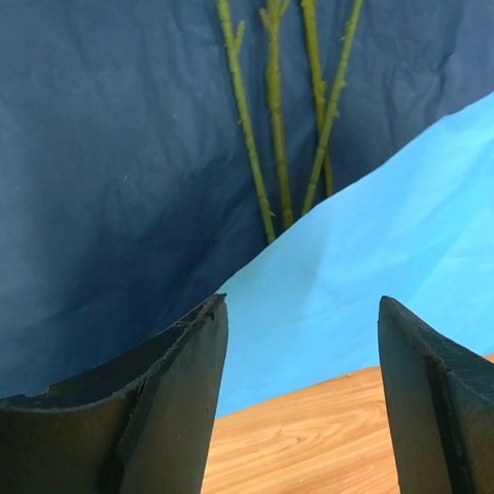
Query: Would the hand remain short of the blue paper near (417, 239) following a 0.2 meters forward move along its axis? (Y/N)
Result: N.
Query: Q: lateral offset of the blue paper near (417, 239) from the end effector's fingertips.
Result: 6.4 centimeters right.
